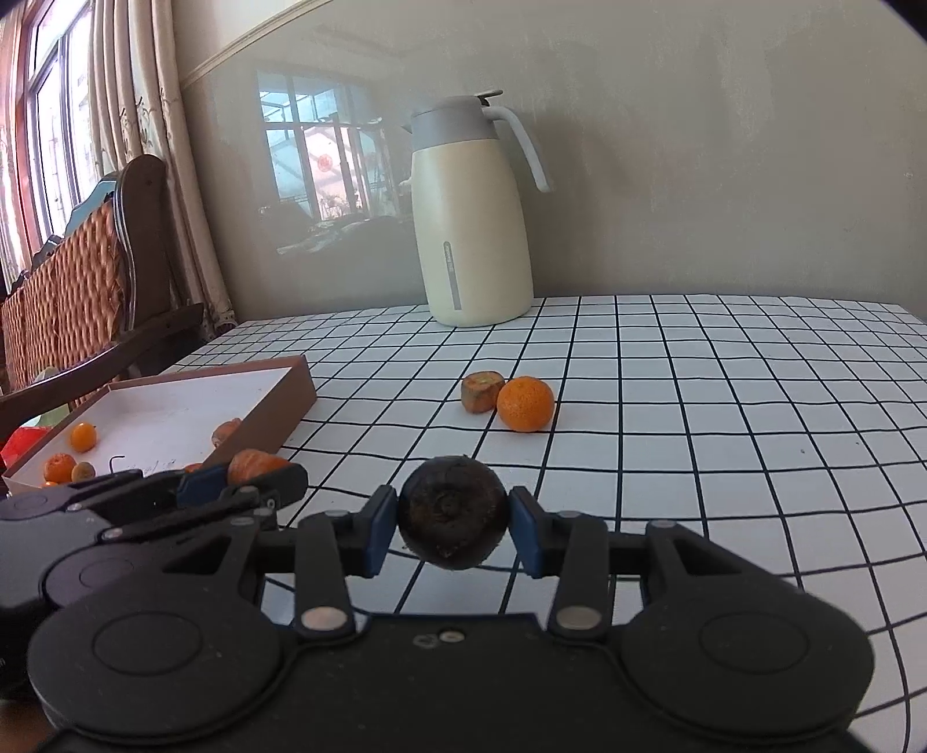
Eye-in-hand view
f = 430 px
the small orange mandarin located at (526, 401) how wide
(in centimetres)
Best guess: 3.8 cm.

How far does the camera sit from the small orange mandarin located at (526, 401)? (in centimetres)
Somewhere near 28.2 cm.

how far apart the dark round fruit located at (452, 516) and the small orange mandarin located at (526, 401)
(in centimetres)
I'd say 16.5 cm.

